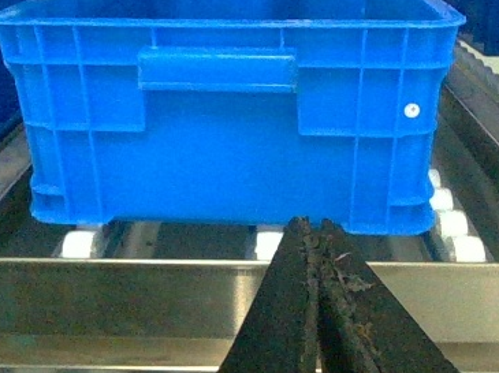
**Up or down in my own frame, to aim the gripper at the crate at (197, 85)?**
down

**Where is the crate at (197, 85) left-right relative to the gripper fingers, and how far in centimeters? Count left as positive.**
4.8

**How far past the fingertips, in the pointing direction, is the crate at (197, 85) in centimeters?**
23.8

